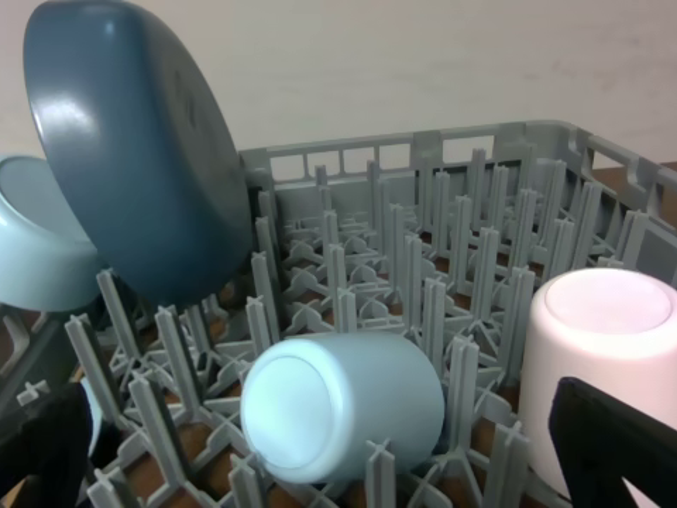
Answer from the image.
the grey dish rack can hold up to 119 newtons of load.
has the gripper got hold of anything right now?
it doesn't look like it's gripping anything, since the space between the two dark fingers is open around the rack.
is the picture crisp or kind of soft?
it's a bit soft and hazy, though you can still make things out fine.
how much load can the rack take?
119 newtons
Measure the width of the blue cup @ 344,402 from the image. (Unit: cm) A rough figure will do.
6 cm
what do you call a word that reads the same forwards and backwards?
it's called a palindrome, like "level".
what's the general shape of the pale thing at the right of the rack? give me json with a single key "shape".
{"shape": "cylinder"}
